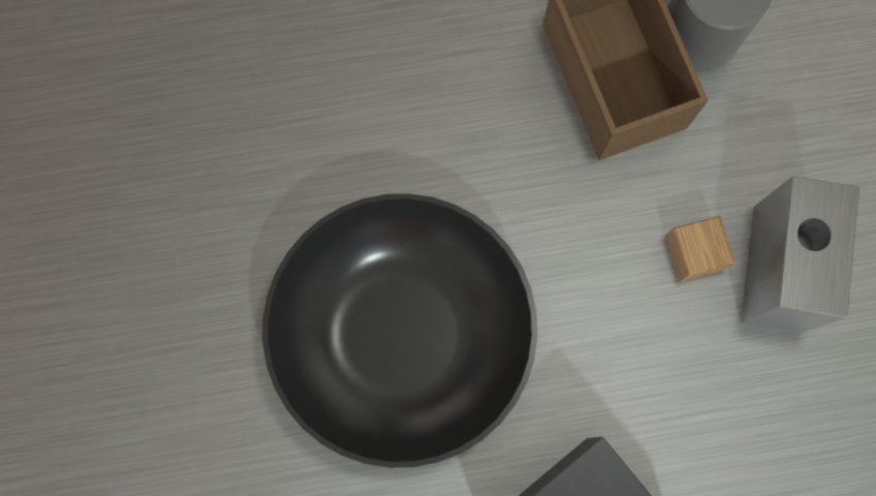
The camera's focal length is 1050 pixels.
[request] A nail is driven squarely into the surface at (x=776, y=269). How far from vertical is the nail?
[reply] 90°
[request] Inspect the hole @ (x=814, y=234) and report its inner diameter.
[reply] 1.7 centimeters
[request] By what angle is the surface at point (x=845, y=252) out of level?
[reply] 0°
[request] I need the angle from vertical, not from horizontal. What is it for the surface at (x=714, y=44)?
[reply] 0°
